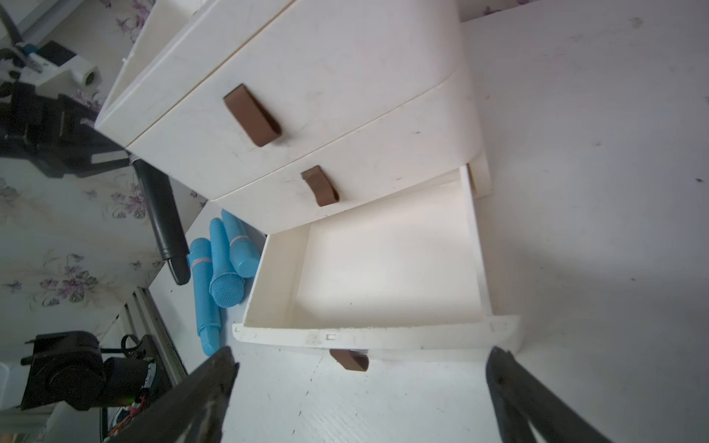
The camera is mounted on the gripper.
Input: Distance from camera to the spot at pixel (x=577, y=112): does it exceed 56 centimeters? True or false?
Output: False.
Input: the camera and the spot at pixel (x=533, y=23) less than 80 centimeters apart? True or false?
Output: True.
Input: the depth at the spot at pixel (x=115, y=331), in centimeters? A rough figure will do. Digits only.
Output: 58
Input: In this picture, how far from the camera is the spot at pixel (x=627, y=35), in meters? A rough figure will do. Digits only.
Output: 0.28
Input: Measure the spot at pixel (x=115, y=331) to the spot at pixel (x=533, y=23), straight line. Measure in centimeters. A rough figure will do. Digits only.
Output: 99
